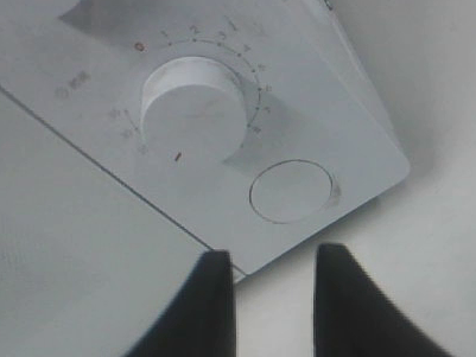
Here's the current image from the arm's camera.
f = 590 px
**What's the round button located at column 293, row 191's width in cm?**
3.5

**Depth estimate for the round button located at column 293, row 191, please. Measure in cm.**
24.7

